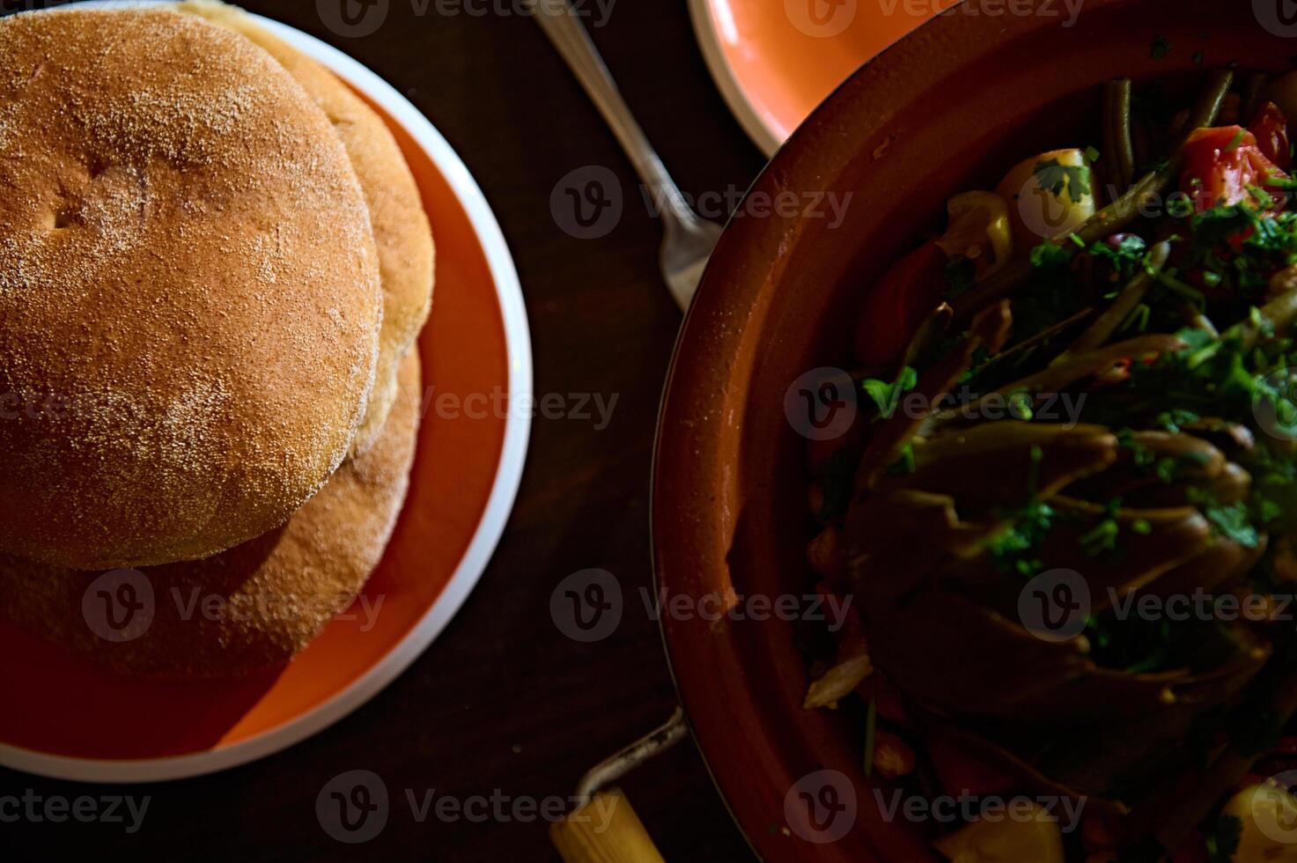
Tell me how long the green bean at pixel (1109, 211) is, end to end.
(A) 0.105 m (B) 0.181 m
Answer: (A) 0.105 m
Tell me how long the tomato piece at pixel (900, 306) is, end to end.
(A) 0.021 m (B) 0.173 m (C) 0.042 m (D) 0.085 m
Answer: (C) 0.042 m
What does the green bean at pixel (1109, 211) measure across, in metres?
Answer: 0.007 m.
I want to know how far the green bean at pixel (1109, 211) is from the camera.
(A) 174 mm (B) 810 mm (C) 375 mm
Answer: (C) 375 mm
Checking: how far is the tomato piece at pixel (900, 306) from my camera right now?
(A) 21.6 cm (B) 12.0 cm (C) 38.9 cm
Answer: (C) 38.9 cm
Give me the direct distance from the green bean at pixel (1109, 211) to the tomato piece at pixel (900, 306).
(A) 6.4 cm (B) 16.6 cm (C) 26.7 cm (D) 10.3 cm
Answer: (A) 6.4 cm
